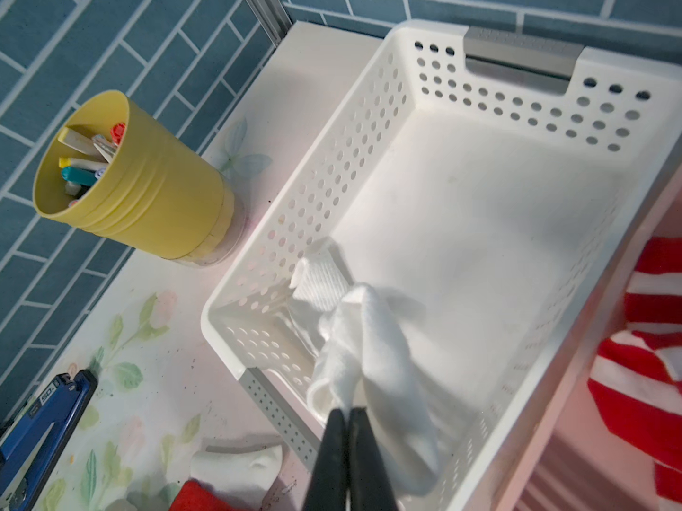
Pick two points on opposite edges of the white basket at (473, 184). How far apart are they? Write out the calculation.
Physical size ~ 20.9 cm
Edges: (316, 139), (579, 310)
Apparent size = sqrt((579 - 316)**2 + (310 - 139)**2) = 314 px
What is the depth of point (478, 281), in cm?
26.8
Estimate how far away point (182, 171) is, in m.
0.294
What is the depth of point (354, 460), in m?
0.073
